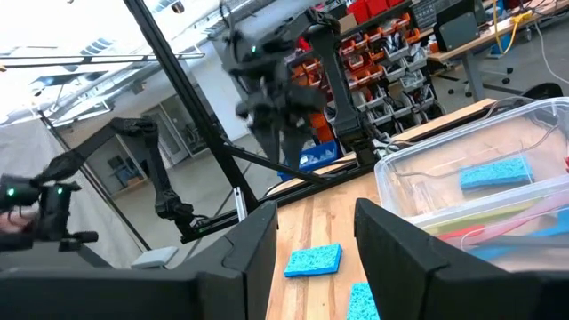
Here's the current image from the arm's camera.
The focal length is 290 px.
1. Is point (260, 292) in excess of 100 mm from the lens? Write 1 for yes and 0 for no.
0
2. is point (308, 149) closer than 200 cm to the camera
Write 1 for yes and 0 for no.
0
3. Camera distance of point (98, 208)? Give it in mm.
2371 mm
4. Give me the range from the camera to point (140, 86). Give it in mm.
4928 mm
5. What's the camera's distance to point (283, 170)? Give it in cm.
79.5 cm
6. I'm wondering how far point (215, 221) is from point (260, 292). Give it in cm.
88.5 cm
